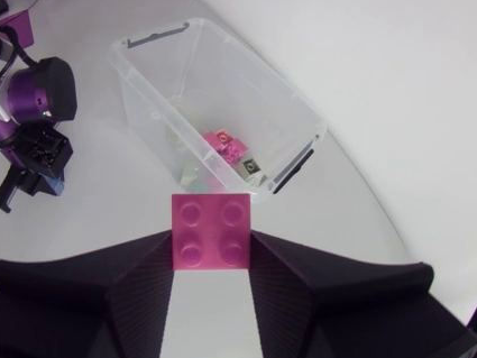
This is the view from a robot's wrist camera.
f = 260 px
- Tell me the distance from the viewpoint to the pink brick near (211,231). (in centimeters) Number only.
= 9.8
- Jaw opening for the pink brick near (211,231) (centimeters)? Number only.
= 3.0
